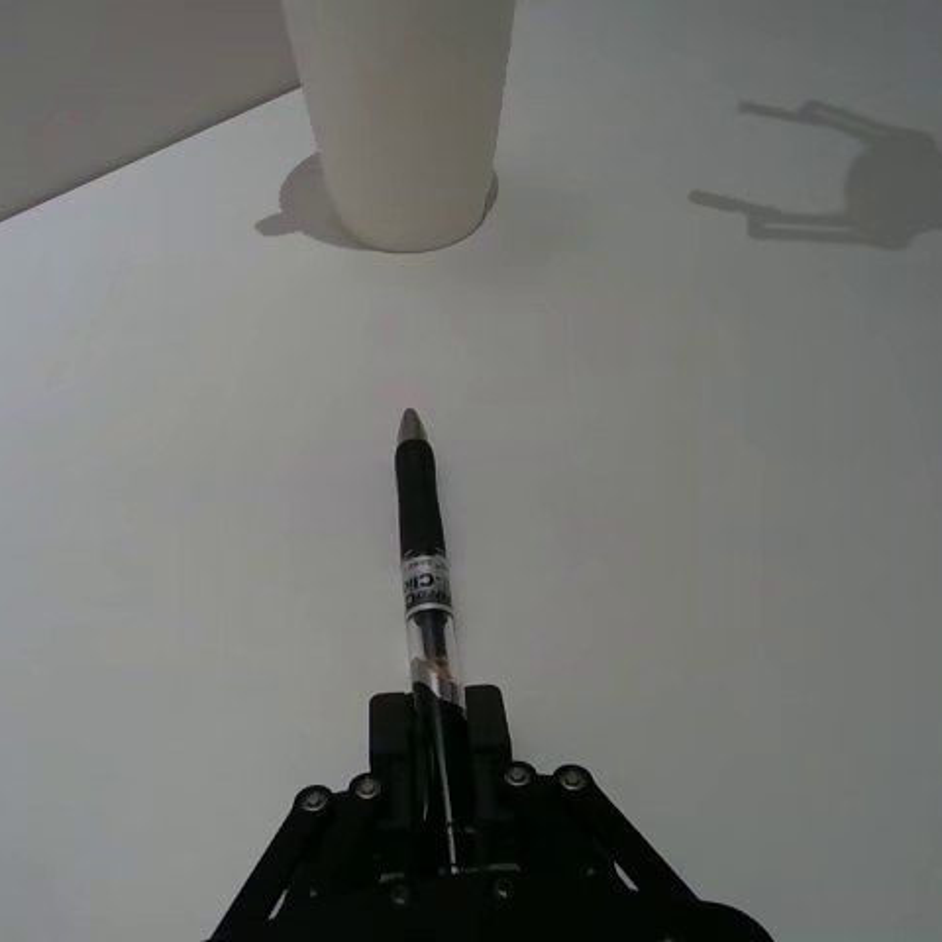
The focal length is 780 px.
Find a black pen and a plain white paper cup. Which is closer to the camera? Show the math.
Black pen: pixel (424, 558), depth: about 19.6 cm
Plain white paper cup: pixel (401, 77), depth: about 25.0 cm
Comparison: 19.6 < 25.0
Closer to the camera: black pen
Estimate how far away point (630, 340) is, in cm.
27.6
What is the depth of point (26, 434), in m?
0.258
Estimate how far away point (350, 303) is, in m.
0.296
